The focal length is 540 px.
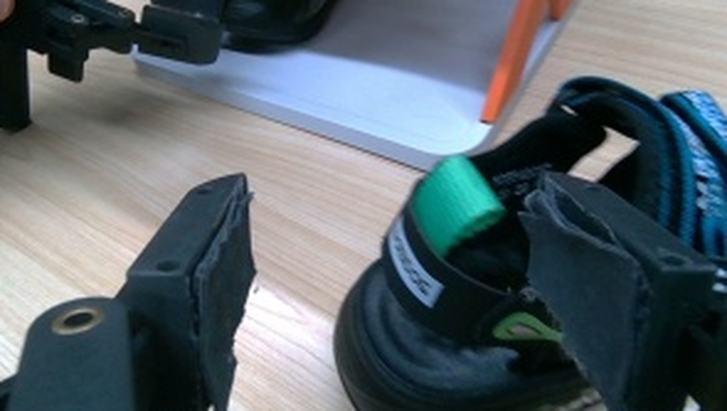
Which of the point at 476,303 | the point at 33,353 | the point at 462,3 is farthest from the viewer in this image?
the point at 462,3

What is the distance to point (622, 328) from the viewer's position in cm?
7.5

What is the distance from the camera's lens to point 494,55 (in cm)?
30.2

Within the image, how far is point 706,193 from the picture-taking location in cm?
14.4

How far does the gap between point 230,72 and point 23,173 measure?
127mm

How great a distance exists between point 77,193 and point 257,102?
4.15 inches

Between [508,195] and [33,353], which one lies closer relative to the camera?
[33,353]

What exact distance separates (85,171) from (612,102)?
256mm

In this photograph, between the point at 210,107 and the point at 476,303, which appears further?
the point at 210,107

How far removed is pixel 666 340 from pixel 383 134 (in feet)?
0.667

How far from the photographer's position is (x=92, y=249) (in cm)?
24.6

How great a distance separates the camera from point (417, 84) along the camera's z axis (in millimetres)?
290

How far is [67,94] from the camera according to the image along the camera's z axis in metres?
0.331

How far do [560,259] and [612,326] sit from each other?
0.015 metres

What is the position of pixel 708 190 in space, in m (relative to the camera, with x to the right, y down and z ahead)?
(0.092, -0.004, 0.145)

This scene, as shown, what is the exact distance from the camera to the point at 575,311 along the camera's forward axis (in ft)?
0.287

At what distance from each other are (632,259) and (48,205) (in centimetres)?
27.6

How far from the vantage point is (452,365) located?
0.164 meters

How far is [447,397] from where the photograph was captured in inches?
6.30

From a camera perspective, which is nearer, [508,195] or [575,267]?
[575,267]

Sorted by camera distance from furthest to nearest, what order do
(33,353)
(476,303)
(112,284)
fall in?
(112,284) > (476,303) > (33,353)

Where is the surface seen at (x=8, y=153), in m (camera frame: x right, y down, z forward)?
(-0.203, -0.030, 0.297)

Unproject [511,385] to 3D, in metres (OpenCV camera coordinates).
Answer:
(0.043, 0.052, 0.161)
